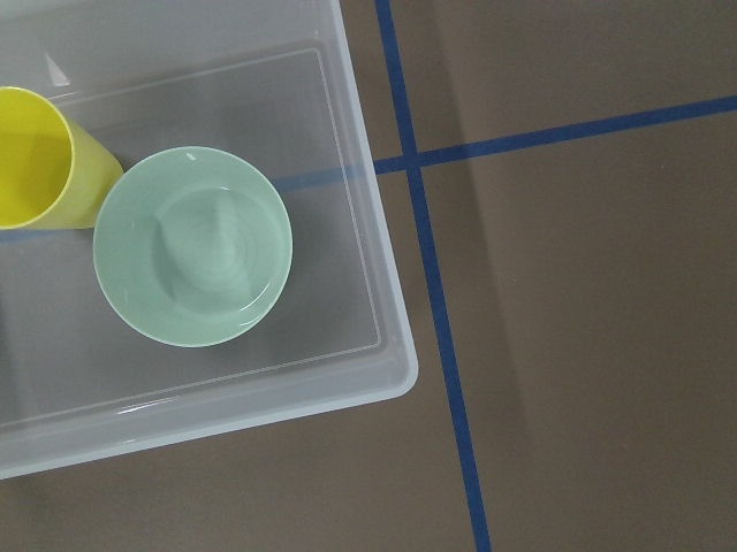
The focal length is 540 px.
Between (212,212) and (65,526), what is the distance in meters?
0.233

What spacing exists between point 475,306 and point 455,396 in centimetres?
6.1

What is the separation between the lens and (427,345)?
359mm

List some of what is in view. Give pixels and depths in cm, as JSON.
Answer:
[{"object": "yellow cup", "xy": [33, 160], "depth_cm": 33.9}, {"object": "green bowl", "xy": [191, 245], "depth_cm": 36.1}]

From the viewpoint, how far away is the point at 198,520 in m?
0.357

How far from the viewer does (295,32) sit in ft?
1.178

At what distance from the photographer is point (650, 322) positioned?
358mm

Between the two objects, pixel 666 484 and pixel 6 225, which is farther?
pixel 666 484

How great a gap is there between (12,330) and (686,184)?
1.529 feet

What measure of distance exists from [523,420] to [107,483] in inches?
11.07

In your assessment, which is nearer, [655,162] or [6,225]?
[6,225]

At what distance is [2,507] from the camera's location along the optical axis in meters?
0.358

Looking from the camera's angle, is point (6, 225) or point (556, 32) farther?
point (556, 32)

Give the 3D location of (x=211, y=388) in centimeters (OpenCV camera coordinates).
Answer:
(-10.5, 7.3, 35.8)

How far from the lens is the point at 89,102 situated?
0.366 meters

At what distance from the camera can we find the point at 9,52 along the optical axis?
1.198 ft

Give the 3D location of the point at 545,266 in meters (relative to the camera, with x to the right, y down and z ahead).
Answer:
(0.118, -0.009, 0.360)

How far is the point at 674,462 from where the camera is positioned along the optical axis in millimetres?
355
